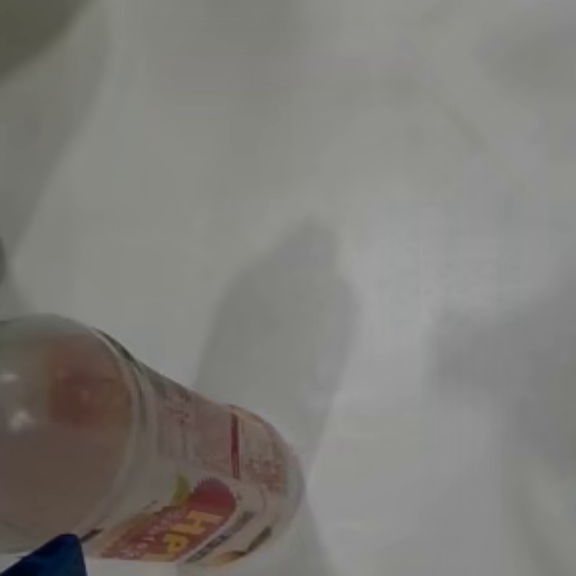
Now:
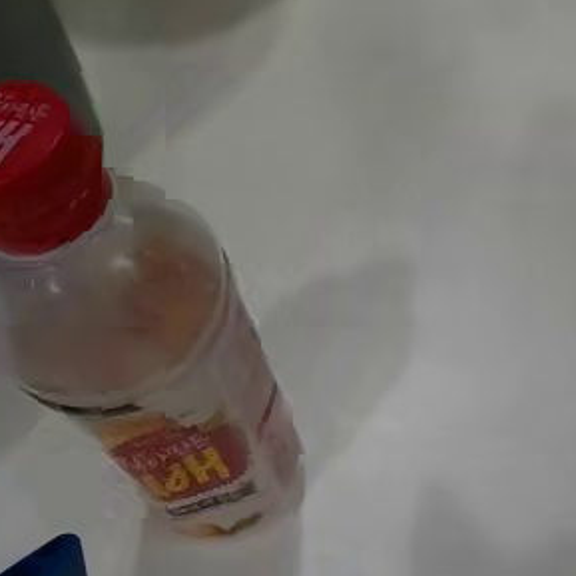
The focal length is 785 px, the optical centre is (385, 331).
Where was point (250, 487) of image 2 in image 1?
[247, 514]
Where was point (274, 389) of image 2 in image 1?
[233, 421]
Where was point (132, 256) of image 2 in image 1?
[29, 405]
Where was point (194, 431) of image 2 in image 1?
[167, 510]
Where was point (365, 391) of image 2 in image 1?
[325, 366]
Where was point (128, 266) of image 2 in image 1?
[27, 419]
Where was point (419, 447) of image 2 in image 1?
[393, 402]
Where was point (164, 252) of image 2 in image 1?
[59, 386]
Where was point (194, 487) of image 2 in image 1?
[195, 540]
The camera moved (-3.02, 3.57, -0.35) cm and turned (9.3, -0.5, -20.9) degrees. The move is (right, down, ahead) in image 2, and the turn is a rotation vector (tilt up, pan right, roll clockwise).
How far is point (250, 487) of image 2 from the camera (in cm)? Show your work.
Same point in image 1: (247, 514)
Lens distortion: small
With the camera's turn undone = (247, 514) rotated by (-9.3, 0.5, 20.9) degrees = (165, 587)
Shift in y = 587 − 487 = 100 px
Pixels from centre = 587 − 331 = 256 px
Depth = (focal length × move down − pixels from centre × move ahead) / shift = (785 × 3.57 − 256 × (-0.35)) / 100 = (2802.45 − (-89.6)) / 100 = 2892.05 / 100 = 28.9 cm
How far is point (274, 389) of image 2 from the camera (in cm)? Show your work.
Same point in image 1: (233, 421)
Lens distortion: small
With the camera's turn undone = (233, 421) rotated by (-9.3, 0.5, 20.9) degrees = (190, 489)
Shift in y = 489 − 389 = 100 px
Pixels from centre = 489 − 331 = 158 px
Depth = (focal length × move down − pixels from centre × move ahead) / shift = (785 × 3.57 − 158 × (-0.35)) / 100 = (2802.45 − (-55.3)) / 100 = 2857.75 / 100 = 28.6 cm
